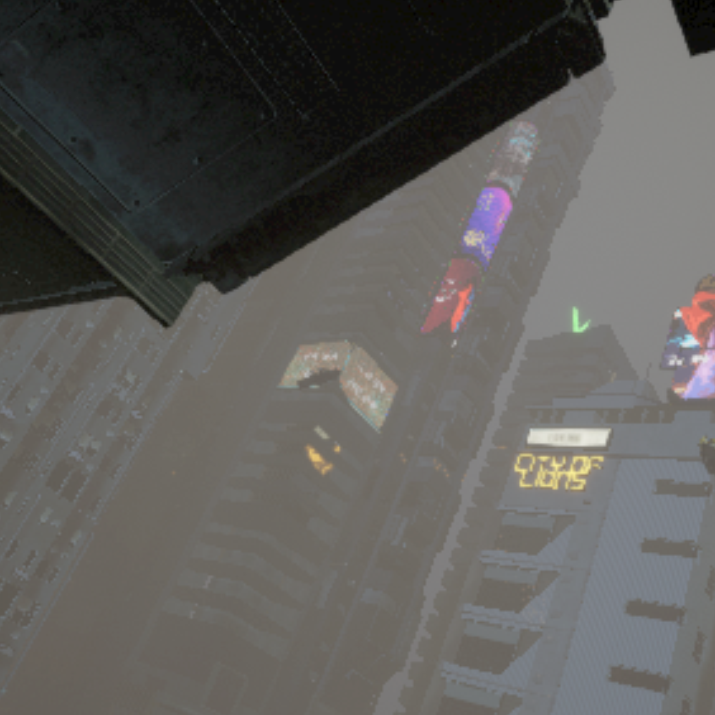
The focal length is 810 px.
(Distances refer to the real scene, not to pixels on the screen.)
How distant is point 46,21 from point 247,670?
71720 millimetres

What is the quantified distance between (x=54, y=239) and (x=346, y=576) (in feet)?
235

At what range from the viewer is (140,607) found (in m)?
75.6

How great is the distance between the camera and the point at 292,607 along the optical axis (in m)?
77.3

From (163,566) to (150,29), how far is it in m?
74.4

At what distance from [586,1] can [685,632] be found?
67.3 m

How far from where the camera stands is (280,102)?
31.6 ft

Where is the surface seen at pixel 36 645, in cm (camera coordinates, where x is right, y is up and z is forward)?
(-2995, -2728, 7686)

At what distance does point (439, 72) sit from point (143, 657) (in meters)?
74.4

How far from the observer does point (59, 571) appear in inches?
2402

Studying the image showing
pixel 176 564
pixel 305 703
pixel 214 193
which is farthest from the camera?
pixel 176 564

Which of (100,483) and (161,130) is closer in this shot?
(161,130)

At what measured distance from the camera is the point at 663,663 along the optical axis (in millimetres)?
63251

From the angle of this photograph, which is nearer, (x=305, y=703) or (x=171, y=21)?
(x=171, y=21)

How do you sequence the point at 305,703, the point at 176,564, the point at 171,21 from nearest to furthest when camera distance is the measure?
the point at 171,21, the point at 305,703, the point at 176,564

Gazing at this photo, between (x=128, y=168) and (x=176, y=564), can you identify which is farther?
(x=176, y=564)

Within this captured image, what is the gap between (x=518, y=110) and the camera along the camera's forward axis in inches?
397

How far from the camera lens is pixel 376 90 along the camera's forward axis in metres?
9.61

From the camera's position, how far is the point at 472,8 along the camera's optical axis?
9083 mm

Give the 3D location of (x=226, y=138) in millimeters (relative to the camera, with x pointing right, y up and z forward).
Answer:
(-1497, 2547, 9878)

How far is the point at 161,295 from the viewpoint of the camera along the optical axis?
1091 cm

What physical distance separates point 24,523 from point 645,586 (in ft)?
165

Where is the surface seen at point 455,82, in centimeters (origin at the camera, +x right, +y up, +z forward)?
(116, 314, 955)
